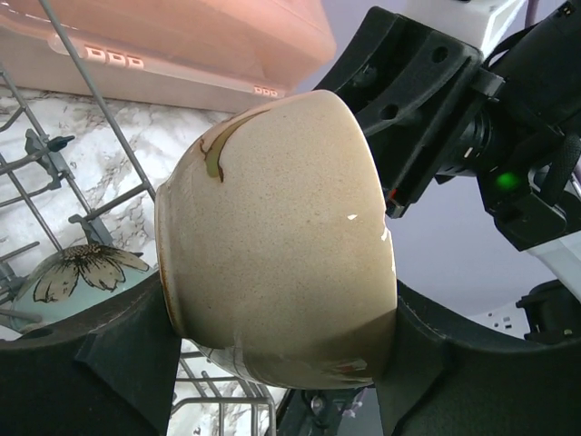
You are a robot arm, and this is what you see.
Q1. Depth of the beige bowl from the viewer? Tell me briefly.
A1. Around 97 mm.

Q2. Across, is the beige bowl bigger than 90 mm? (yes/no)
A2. no

